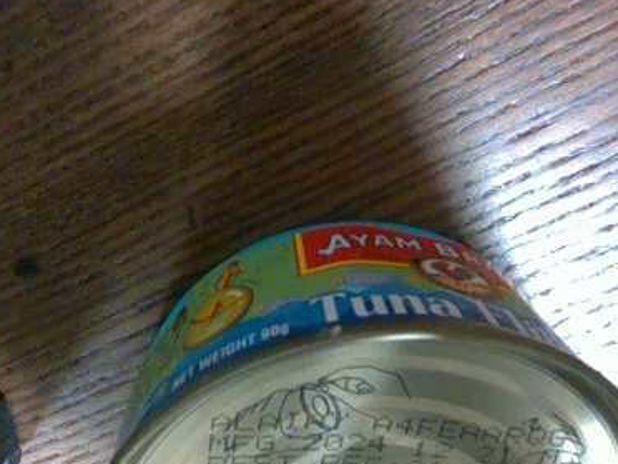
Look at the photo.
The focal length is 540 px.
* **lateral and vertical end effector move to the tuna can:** right: 8 millimetres, up: 30 millimetres
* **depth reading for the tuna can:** 59 millimetres
